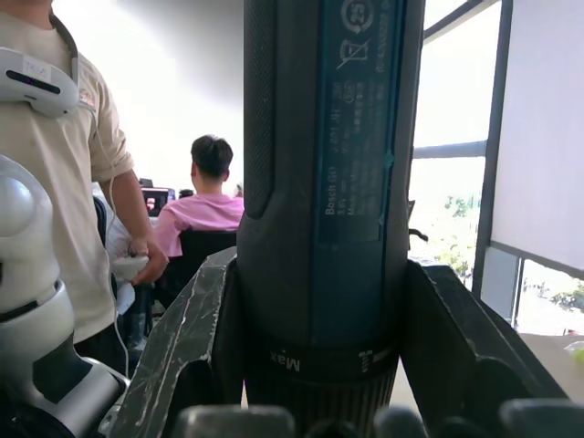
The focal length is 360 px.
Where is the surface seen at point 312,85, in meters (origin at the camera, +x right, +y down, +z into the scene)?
(0.003, -0.022, 0.060)

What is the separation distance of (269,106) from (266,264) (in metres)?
0.030

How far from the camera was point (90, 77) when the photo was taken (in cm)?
82.5

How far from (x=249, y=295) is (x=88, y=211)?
2.850ft

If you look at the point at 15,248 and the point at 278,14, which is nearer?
the point at 278,14

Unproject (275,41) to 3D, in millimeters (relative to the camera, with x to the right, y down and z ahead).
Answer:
(-3, -30, 61)

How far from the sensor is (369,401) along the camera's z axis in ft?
0.257

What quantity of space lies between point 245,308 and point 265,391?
0.067 feet

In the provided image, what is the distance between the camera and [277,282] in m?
0.070

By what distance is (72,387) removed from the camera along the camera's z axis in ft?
0.884

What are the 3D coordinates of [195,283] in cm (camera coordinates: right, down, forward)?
(-2.0, 1.3, 7.3)

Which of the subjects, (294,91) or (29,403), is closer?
(294,91)

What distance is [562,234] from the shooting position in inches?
39.79

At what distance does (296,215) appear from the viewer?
0.065 meters

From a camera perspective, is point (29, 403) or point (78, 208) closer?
point (29, 403)

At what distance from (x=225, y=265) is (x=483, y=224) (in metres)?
1.527

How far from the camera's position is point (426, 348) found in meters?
0.070

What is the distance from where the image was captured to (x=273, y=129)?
6.4 centimetres

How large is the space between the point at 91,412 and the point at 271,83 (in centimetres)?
30.2

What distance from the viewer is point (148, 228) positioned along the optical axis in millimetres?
929

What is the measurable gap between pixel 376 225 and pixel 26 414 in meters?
0.298

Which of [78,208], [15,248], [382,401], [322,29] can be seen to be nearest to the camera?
[322,29]

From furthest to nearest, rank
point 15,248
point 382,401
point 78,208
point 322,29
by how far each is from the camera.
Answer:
point 78,208 > point 15,248 > point 382,401 > point 322,29
